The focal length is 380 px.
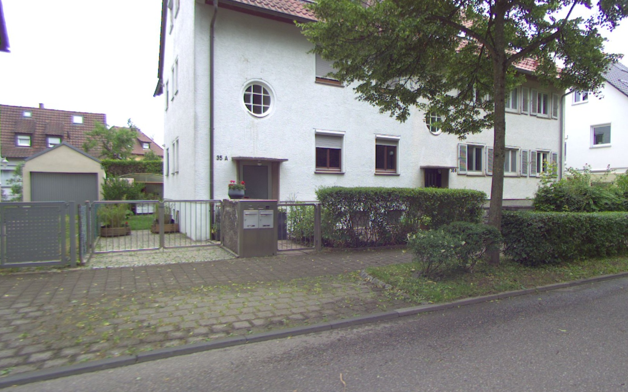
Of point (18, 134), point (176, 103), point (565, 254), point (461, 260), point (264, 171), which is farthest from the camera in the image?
point (18, 134)

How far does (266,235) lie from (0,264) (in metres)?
4.69

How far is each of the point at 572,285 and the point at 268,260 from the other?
583cm

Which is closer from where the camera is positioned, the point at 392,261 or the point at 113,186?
the point at 392,261

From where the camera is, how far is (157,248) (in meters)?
9.19

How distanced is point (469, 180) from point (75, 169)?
19553mm

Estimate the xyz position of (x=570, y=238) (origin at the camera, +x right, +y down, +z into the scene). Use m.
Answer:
(5.62, 0.90, 8.12)

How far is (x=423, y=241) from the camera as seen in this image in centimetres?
595

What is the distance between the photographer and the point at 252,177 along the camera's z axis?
39.2 feet

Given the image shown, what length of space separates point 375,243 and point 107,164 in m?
23.7

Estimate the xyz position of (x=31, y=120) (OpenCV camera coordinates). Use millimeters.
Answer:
(-24323, -6257, 34203)

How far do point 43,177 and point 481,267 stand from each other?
70.8 feet

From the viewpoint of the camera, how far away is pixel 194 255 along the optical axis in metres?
8.25

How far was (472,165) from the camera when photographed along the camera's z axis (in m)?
16.2

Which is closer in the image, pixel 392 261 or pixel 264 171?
pixel 392 261

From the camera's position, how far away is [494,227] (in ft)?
21.2

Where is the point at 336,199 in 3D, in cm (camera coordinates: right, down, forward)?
(57, 9, 951)

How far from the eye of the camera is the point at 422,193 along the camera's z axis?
425 inches

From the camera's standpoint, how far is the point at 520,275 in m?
6.63

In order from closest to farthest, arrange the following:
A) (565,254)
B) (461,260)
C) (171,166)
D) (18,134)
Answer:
(461,260) → (565,254) → (171,166) → (18,134)

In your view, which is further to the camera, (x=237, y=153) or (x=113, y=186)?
(x=113, y=186)

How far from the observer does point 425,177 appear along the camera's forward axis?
15.1m

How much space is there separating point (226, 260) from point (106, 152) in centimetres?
2788
